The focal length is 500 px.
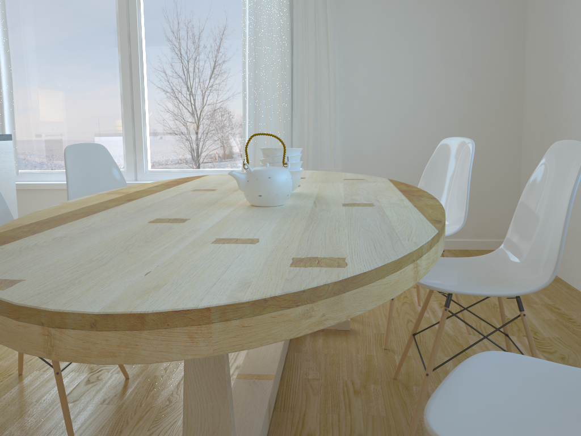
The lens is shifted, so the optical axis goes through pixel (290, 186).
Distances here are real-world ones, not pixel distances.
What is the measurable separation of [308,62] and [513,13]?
1.55 m

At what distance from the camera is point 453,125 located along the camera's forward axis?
3.84m

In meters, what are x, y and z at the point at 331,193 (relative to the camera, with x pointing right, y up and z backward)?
(0.14, -0.02, -1.73)

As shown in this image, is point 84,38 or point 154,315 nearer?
point 154,315

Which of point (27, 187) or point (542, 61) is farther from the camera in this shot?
point (27, 187)

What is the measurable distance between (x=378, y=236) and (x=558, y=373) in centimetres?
43

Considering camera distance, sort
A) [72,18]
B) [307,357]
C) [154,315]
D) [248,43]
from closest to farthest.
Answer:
[154,315] → [307,357] → [248,43] → [72,18]

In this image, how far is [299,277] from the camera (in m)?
0.74

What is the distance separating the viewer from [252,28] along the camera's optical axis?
3.85 metres

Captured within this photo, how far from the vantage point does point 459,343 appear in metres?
2.21

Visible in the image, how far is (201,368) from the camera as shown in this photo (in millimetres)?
1096

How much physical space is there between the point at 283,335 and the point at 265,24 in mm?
3429

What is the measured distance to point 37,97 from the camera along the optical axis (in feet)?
13.9

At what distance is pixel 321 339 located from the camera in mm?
2275

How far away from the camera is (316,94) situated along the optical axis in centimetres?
383

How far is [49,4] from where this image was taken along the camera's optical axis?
163 inches

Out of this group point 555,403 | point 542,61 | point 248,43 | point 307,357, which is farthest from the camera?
point 248,43

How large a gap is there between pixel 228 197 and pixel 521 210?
1016mm

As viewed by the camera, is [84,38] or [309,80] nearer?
[309,80]

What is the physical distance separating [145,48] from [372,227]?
3499 mm

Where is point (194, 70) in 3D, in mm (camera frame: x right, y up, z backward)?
(-780, 942, -4074)

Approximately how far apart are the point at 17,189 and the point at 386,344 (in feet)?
11.4

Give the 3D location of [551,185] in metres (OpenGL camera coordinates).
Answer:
(0.85, 0.00, -1.63)
